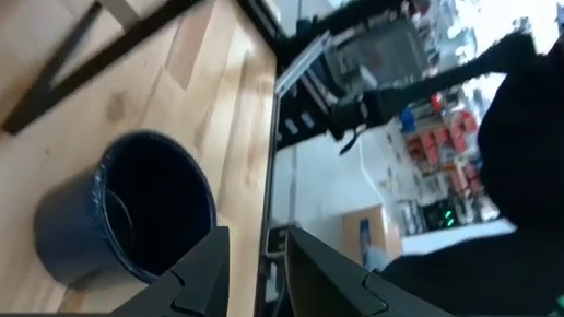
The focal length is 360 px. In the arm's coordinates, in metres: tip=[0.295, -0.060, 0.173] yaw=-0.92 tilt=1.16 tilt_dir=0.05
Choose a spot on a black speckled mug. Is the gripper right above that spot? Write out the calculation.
Black speckled mug: pixel (127, 214)
Where the gripper would land: (0, 310)
Gap right in the picture ≈ 0.075 m
Gap up in the picture ≈ 0.089 m
Picture right, in the arm's axes = (cos(yaw), sin(yaw)) = (cos(-0.92), sin(-0.92)) = (0.606, -0.796)
Picture up, in the arm's axes = (-sin(yaw), cos(yaw)) = (0.796, 0.606)
Move = gap right × picture right + gap up × picture up = 0.075 × (0.606, -0.796) + 0.089 × (0.796, 0.606) = (0.116, -0.006) m
Goal = tip + move = (0.295, -0.060) + (0.116, -0.006) = (0.411, -0.066) m
Length of the move = √(0.116² + (-0.006)²) = 0.116 m
Lined up (within 0.02 m)? 0.116 ≥ 0.02, so no
